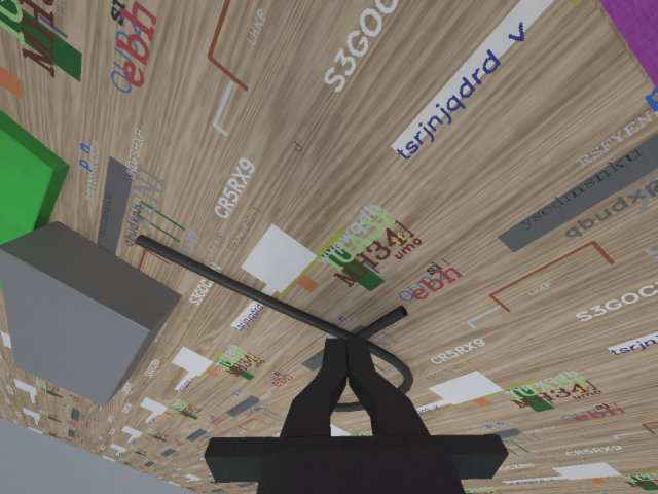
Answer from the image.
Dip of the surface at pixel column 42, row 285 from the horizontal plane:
0°
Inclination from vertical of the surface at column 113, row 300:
0°
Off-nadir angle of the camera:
35°
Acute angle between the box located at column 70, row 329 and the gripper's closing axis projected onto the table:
51°
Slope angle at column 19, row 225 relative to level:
0°
